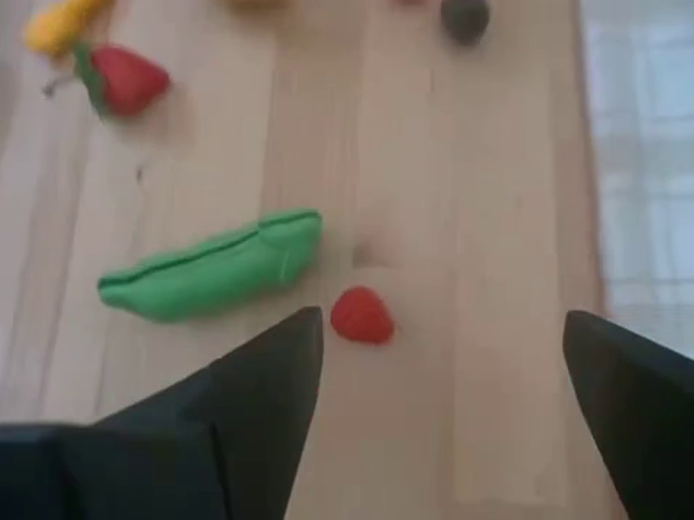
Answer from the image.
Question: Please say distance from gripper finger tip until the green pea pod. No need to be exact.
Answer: 14 cm

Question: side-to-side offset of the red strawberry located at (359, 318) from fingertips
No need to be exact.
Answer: Left: 3 cm

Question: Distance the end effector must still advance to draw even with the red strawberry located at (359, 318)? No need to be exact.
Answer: 8 cm

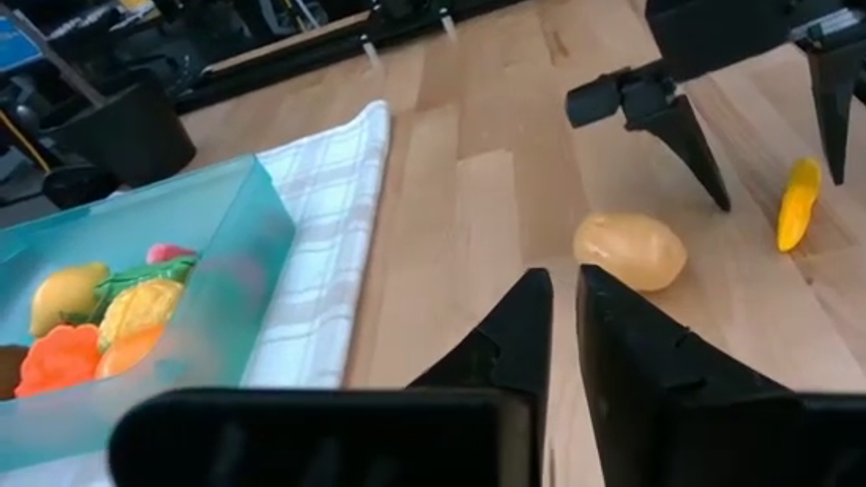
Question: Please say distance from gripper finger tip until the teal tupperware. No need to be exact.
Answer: 31 cm

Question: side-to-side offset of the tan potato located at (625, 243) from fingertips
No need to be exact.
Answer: Right: 5 cm

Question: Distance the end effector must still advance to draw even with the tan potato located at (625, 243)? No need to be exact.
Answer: 14 cm

